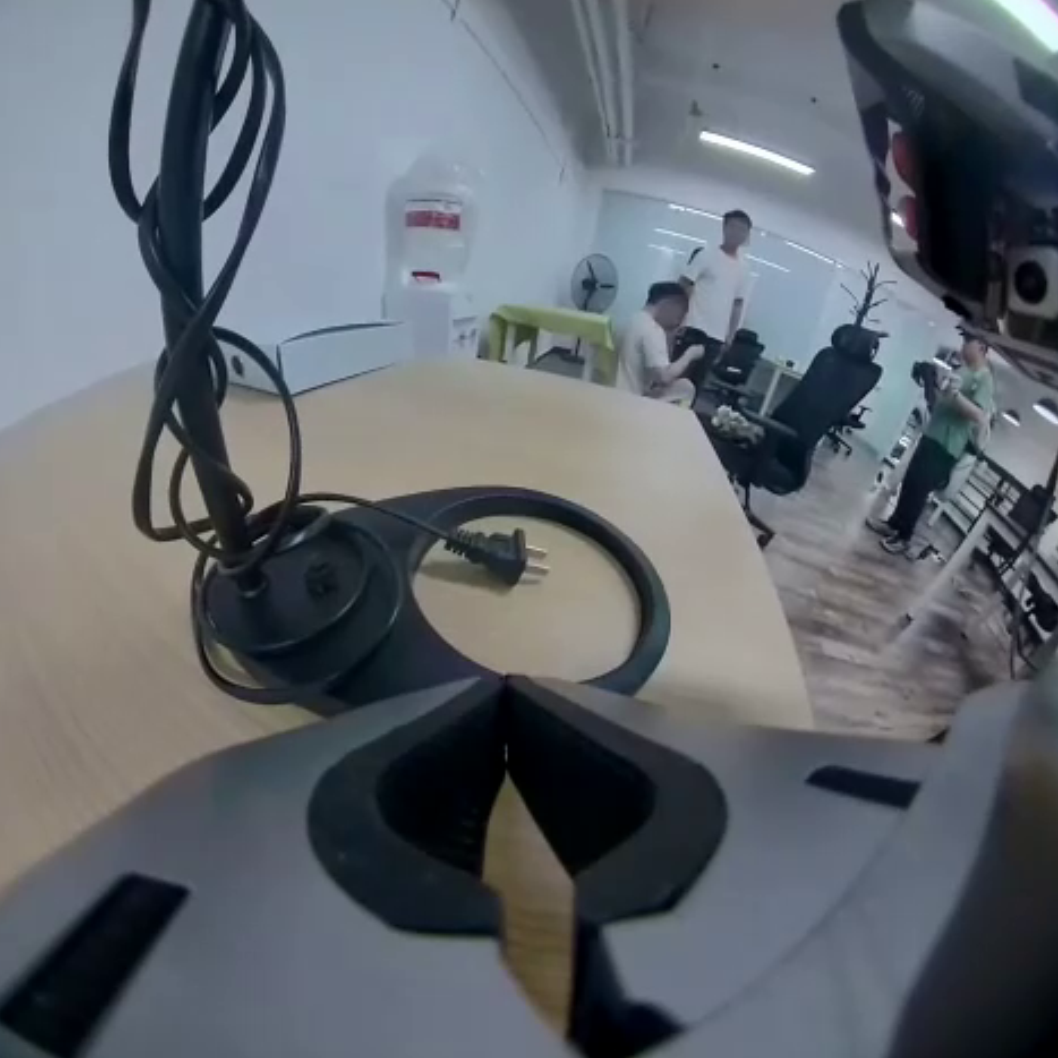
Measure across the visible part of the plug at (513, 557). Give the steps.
Real size ≈ 4.3 cm
Endpoints: (472, 532), (542, 575)
Size in the image = √((542 - 472)² + (575 - 532)²) = 82 px
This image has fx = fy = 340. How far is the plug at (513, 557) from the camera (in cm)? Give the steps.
Distance = focal length · real size / size in the image = 340 · 4.3 / 82 = 17.8 cm
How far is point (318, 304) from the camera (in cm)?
90.3
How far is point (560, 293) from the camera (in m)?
3.604
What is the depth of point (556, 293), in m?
3.396
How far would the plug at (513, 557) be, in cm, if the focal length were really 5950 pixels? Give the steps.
Distance = focal length · real size / size in the image = 5950 · 4.3 / 82 = 312.0 cm
